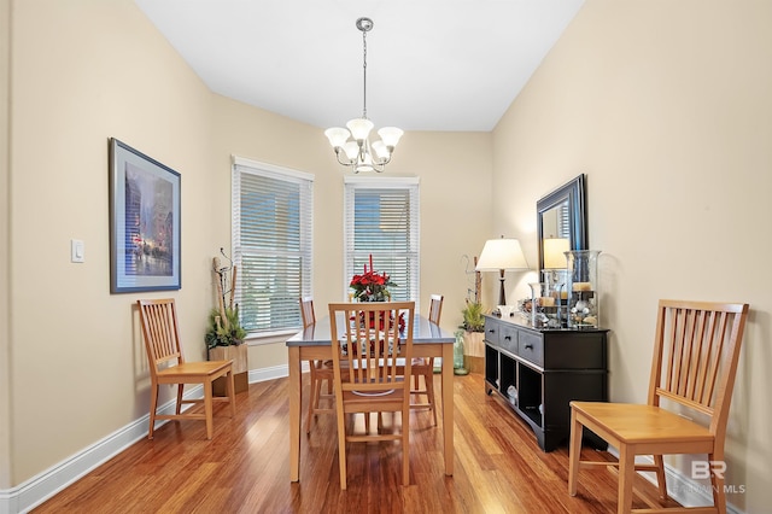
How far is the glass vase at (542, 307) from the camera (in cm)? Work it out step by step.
Edge pixels: (544, 283), (544, 327)
Actual size ≈ 29.3 cm
Size in the image = 327 - 283 = 44 px
Focal length ≈ 420 px
Depth = focal length × actual size / size in the image = 420 × 29.3 / 44 = 279.7 cm
